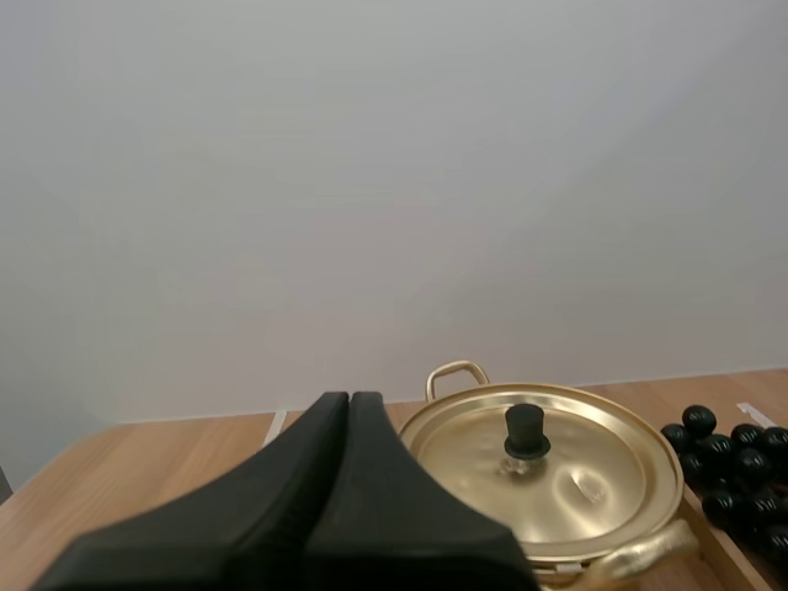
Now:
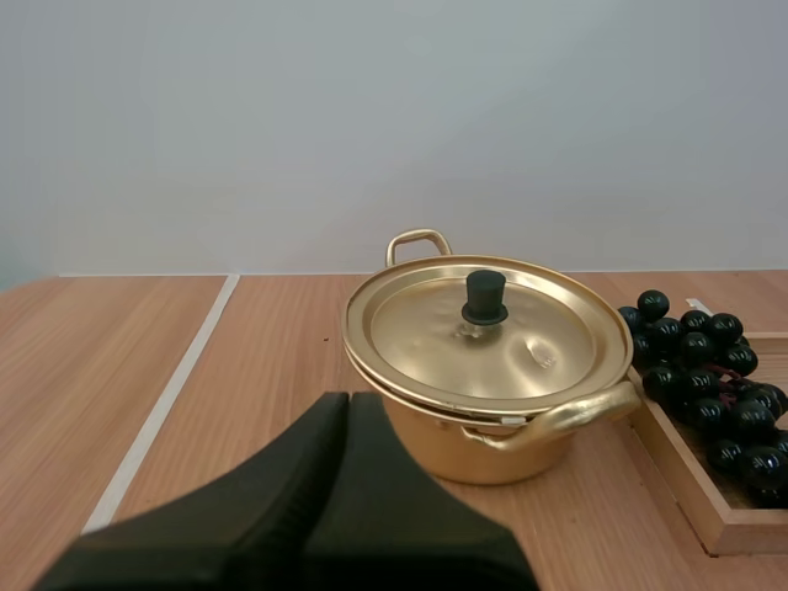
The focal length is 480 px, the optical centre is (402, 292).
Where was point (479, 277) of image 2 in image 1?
[517, 413]
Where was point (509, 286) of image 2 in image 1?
[548, 412]
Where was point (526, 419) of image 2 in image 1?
[582, 565]
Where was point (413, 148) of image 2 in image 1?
[442, 281]
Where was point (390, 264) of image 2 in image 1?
[431, 398]
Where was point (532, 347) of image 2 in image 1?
[579, 481]
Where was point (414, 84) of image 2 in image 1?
[438, 227]
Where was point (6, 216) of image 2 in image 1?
[79, 372]
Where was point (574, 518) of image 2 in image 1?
out of view
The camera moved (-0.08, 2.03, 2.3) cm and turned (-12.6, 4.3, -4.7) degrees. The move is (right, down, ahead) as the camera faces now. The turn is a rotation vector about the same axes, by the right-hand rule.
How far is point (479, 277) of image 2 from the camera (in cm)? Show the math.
Same point in image 1: (517, 413)
Lens distortion: small
With the camera's turn undone = (517, 413) rotated by (12.6, -4.3, 4.7) degrees = (471, 311)
Disparity in y = 311 − 277 = 34 px
Pixels from centre = 311 − 292 = 19 px
Depth = (focal length × move down − pixels from centre × move ahead) / disparity = (480 × 2.03 − 19 × 2.3) / 34 = (974.4 − 43.7) / 34 = 930.7 / 34 = 27.4 cm
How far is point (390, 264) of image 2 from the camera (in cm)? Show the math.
Same point in image 1: (431, 398)
Lens distortion: small
With the camera's turn undone = (431, 398) rotated by (12.6, -4.3, 4.7) degrees = (390, 291)
Disparity in y = 291 − 264 = 27 px
Pixels from centre = 291 − 292 = -1 px
Depth = (focal length × move down − pixels from centre × move ahead) / disparity = (480 × 2.03 − (-1) × 2.3) / 27 = (974.4 − (-2.3)) / 27 = 976.7 / 27 = 36.2 cm
